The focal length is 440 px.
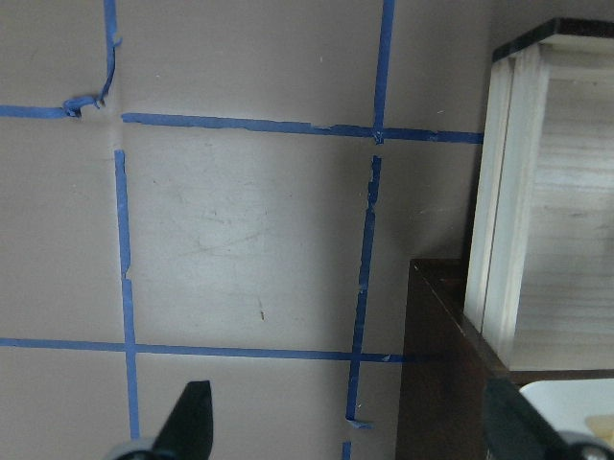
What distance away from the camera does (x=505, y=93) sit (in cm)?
28.9

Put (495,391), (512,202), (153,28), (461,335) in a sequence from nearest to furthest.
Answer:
(495,391)
(512,202)
(461,335)
(153,28)

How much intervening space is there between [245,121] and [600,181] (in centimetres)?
29.0

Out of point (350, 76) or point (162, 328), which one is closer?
point (350, 76)

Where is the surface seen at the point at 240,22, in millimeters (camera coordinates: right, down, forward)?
(-62, -180, 385)

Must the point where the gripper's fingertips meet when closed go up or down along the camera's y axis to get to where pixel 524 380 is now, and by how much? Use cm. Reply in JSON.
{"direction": "down", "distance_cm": 2.8}

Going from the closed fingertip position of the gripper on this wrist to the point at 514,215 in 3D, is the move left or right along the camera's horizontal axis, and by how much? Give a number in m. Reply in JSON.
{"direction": "right", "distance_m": 0.113}

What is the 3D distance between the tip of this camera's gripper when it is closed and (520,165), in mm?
182

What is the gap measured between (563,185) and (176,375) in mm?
410

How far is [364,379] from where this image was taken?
0.484 meters

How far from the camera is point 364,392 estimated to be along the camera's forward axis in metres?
0.488

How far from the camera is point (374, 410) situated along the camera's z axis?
0.495 meters

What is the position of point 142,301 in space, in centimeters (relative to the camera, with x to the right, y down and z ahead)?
(-17.3, 7.4, 45.4)

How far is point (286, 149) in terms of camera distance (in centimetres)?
41.5

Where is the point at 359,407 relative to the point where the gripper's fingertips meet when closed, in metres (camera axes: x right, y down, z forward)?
(0.042, 0.140, 0.333)

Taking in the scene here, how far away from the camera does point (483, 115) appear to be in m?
0.411

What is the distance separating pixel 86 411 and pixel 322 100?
0.419 m

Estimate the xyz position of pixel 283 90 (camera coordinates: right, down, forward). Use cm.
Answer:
(-2.5, -12.5, 40.1)

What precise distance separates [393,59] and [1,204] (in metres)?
0.394

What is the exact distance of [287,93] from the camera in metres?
0.402

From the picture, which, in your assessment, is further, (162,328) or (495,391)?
(162,328)

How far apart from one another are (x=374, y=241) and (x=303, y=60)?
183mm

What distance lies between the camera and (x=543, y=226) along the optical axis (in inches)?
12.61

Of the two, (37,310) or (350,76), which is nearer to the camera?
(350,76)

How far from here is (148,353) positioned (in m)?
0.470

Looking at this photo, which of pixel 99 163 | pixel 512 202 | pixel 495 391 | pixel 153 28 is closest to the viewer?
pixel 495 391

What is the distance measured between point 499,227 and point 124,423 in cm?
44.5
